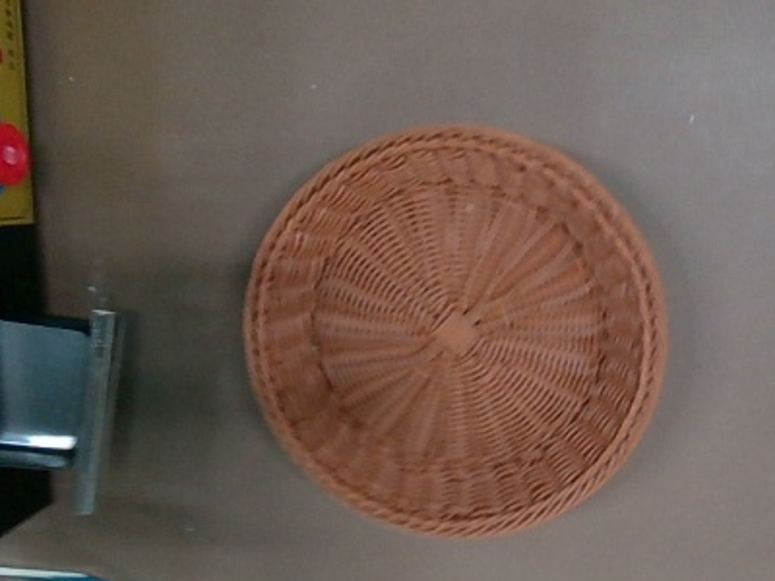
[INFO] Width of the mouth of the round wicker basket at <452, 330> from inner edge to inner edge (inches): 10.8
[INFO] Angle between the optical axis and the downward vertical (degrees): 15
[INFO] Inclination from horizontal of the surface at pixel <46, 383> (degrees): 5
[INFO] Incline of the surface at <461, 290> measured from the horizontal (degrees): 2
